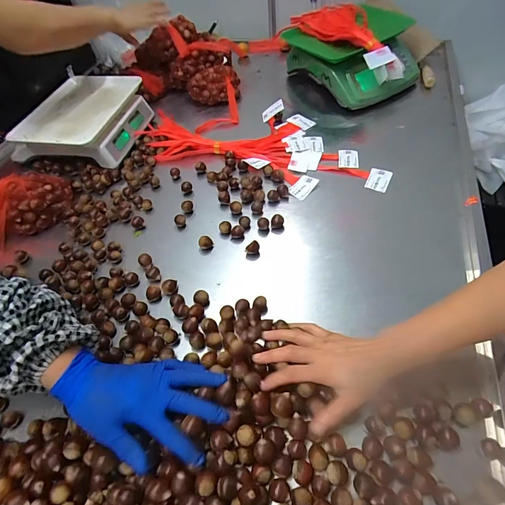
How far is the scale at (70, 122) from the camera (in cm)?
77.8
